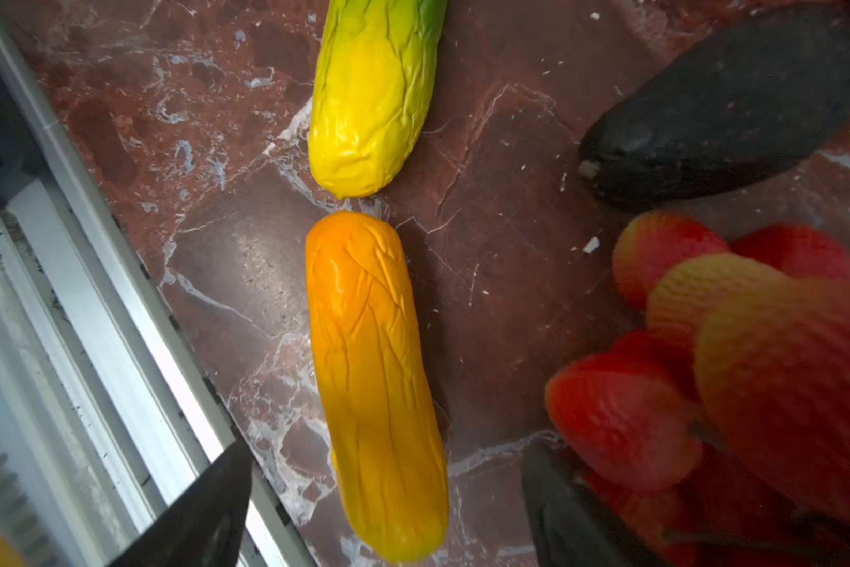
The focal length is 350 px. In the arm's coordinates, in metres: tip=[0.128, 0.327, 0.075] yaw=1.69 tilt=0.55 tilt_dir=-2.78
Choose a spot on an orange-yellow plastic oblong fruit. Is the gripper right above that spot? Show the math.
Orange-yellow plastic oblong fruit: pixel (391, 466)
Spot straight below the gripper: (392, 415)
Gap right in the image ≈ -0.001 m
Gap up in the image ≈ -0.016 m
Image right, in the arm's axes = (cos(yaw), sin(yaw)) = (cos(1.69), sin(1.69)) = (-0.119, 0.993)
Image up, in the arm's axes = (-sin(yaw), cos(yaw)) = (-0.993, -0.119)
Move = gap right · image right + gap up · image up = -0.001 · (-0.119, 0.993) + (-0.016) · (-0.993, -0.119) = (0.016, 0.001) m
Goal = tip + move = (0.128, 0.327) + (0.016, 0.001) = (0.144, 0.328) m
Distance to move = √(0.016² + 0.001²) = 0.016 m
Lined up (within 0.02 m)? 0.016 < 0.02, so yes
